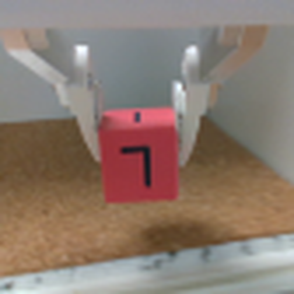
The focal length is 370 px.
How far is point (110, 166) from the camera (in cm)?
16.2
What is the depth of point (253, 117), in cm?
35.4
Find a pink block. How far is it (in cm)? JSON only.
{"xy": [138, 148], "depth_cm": 15.9}
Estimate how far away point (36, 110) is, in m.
0.495
